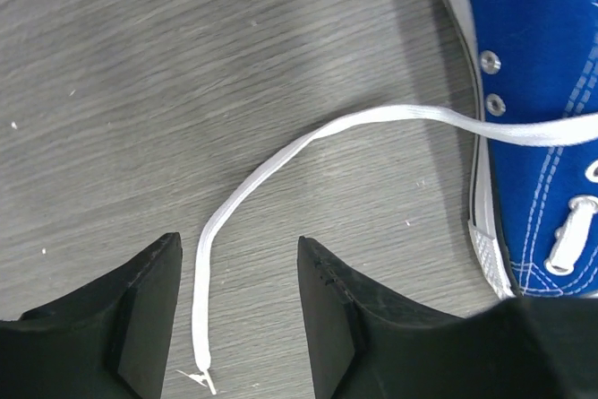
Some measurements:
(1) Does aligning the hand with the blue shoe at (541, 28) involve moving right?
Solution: Yep.
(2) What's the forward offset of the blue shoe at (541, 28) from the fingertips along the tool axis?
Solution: About 4 centimetres.
